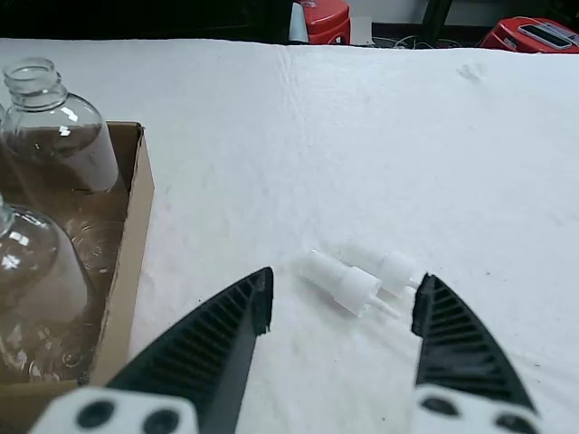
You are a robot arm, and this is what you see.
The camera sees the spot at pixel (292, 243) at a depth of 10 inches.
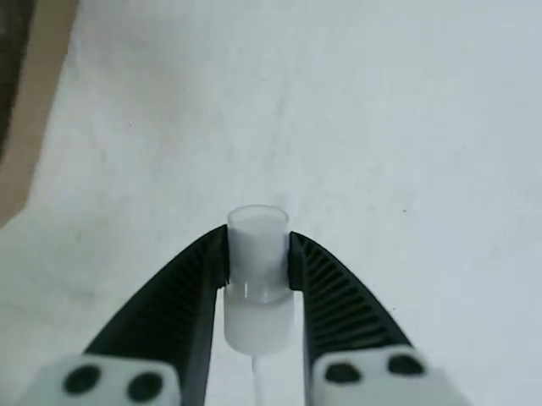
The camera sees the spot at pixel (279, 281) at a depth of 5 inches.
